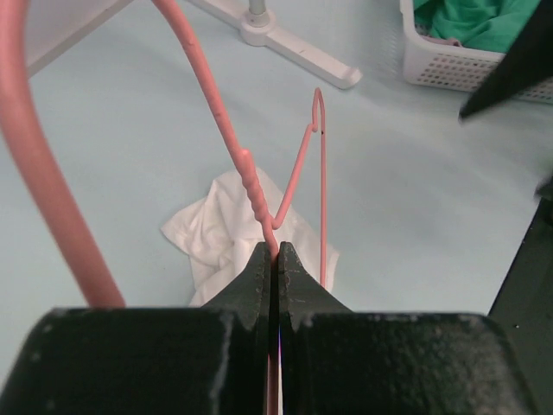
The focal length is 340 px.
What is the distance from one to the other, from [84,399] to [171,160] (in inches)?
17.86

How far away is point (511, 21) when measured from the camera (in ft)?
1.442

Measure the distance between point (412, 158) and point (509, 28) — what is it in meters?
0.202

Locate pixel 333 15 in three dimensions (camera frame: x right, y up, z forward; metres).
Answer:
(0.091, 0.333, 0.572)

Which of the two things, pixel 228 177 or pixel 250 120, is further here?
pixel 250 120

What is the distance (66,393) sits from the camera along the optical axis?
0.030 m

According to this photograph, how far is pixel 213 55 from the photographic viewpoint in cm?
52.7

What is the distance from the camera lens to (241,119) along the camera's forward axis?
0.485 meters

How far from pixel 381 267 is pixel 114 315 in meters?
0.413

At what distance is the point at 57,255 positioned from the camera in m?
0.402

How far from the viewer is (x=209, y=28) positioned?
21.53 inches

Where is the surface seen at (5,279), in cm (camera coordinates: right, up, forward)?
(-31.9, -8.1, 38.9)

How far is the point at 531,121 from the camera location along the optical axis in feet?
1.682

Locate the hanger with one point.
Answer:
(251, 177)

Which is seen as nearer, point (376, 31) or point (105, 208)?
point (105, 208)

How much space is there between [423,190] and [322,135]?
15.8 cm

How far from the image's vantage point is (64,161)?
1.470 ft

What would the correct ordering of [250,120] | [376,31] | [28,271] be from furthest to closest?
[376,31] → [250,120] → [28,271]
